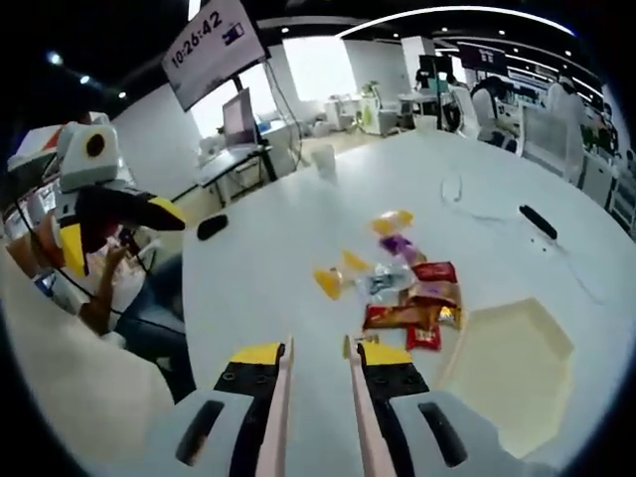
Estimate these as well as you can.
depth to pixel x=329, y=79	148.9in
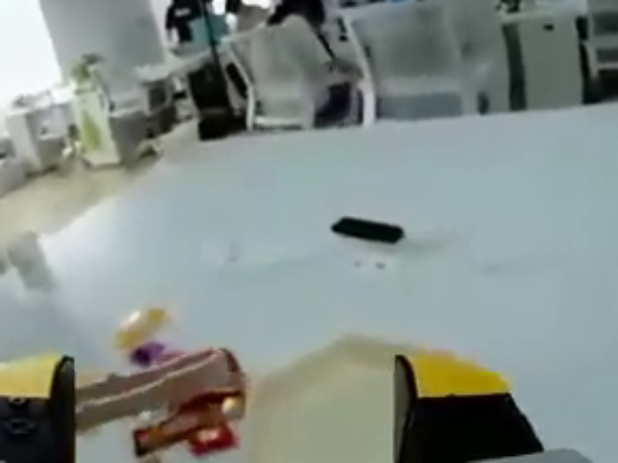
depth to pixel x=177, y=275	26.8in
